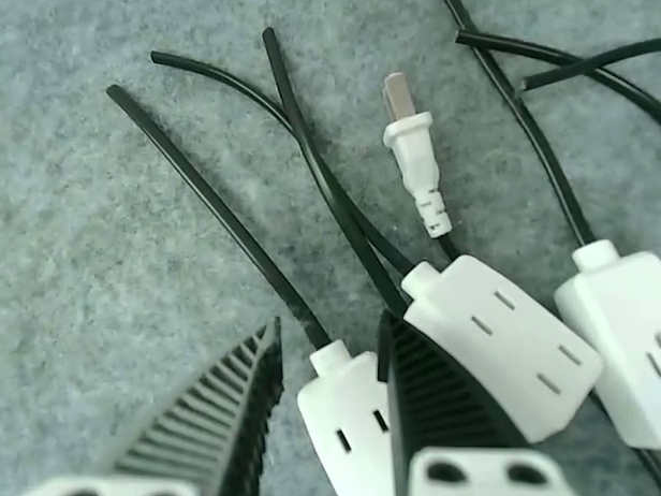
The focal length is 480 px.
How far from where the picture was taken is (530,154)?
17.1 centimetres

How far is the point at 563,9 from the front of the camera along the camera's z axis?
6.80 inches

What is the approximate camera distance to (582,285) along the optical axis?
0.143 metres

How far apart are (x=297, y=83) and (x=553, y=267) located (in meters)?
0.113

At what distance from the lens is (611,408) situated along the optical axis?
146 mm

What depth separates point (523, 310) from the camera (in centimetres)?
14.5

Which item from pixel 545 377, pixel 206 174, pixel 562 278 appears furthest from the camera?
pixel 206 174

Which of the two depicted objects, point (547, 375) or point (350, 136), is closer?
point (547, 375)

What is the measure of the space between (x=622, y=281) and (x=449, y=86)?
8.7cm

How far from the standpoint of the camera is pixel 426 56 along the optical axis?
0.581 feet

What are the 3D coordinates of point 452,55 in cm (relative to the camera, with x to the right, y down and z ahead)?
(4.4, -7.0, 17.7)

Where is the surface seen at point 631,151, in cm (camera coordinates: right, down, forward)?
(10.5, -3.3, 16.8)

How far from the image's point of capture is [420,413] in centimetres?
9.1

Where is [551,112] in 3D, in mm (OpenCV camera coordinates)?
(79, -48, 173)

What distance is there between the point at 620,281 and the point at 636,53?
0.283 ft

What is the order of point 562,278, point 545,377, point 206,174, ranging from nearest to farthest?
point 545,377
point 562,278
point 206,174

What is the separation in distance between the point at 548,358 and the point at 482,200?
0.058 meters

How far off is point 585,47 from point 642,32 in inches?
0.80

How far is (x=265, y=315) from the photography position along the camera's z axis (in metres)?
0.174

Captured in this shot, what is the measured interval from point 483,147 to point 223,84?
0.101 meters

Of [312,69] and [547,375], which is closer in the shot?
[547,375]

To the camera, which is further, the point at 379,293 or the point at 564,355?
the point at 379,293

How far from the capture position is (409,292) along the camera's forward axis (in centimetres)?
15.7
